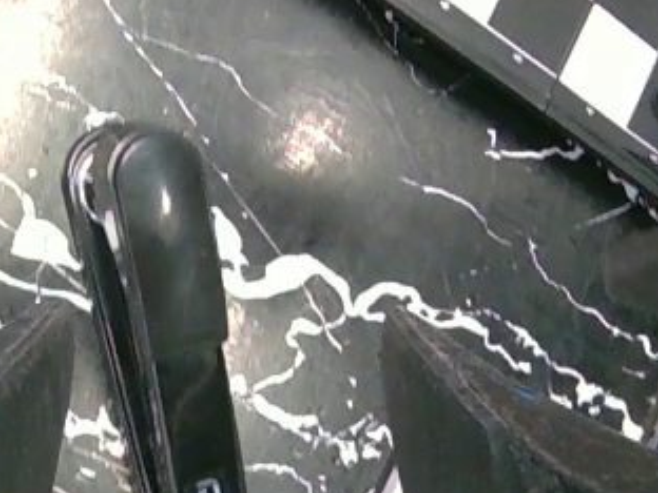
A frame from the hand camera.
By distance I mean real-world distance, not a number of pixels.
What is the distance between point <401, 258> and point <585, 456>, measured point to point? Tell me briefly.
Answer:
Approximately 9.2 in.
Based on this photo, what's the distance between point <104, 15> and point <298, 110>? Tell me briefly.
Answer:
Approximately 3.0 in.
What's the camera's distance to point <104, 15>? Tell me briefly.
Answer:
Around 10.8 in.
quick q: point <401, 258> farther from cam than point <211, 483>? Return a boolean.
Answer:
true
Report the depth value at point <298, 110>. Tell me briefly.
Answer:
Its depth is about 11.9 in.
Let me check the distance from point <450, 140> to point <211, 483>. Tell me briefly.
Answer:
About 6.4 in, straight-line.
